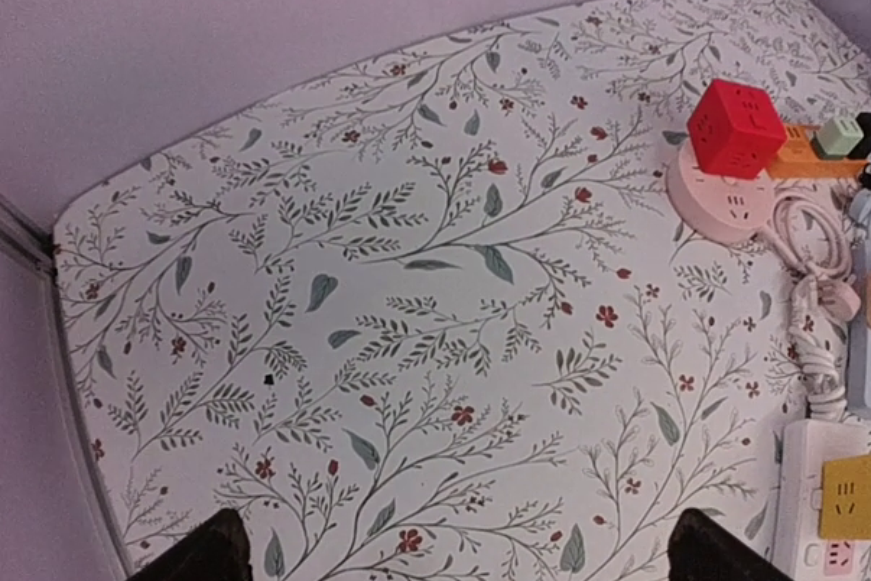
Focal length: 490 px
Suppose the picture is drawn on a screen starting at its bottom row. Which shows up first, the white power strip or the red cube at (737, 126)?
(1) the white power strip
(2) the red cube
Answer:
(1) the white power strip
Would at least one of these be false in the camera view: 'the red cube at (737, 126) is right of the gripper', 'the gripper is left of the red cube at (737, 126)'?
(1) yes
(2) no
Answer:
(2) no
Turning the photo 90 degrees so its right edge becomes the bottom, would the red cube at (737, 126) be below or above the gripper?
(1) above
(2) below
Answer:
(2) below
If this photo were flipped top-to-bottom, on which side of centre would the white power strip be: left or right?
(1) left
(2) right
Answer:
(2) right
